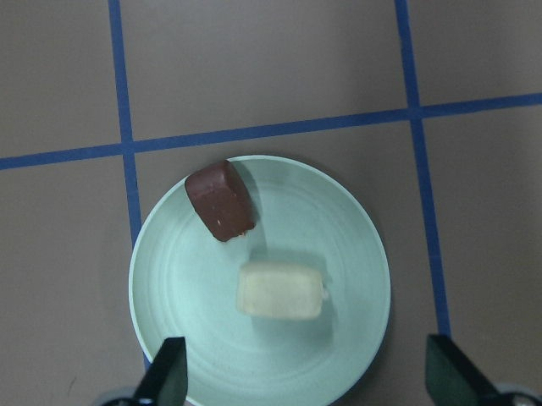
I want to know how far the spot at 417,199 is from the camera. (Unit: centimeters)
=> 32.0
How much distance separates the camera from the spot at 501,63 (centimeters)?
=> 31.9
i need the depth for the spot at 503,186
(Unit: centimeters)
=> 31.8
